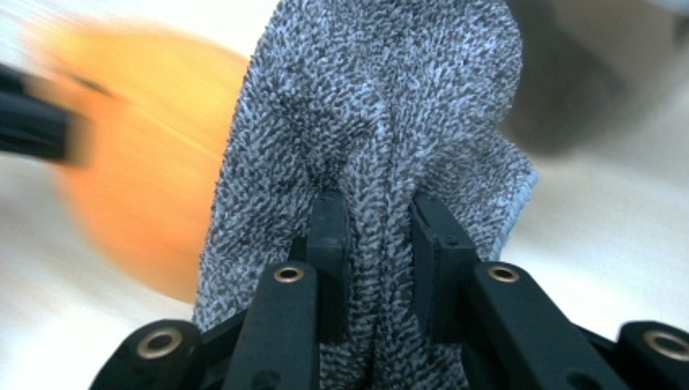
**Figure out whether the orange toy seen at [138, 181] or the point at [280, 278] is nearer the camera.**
the point at [280, 278]

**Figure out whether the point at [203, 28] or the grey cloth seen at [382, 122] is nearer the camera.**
the grey cloth seen at [382, 122]

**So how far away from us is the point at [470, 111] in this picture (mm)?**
~98 mm

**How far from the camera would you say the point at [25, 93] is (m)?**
~0.137 m

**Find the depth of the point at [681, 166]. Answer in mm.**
~229 mm

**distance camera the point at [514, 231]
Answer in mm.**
~208 mm

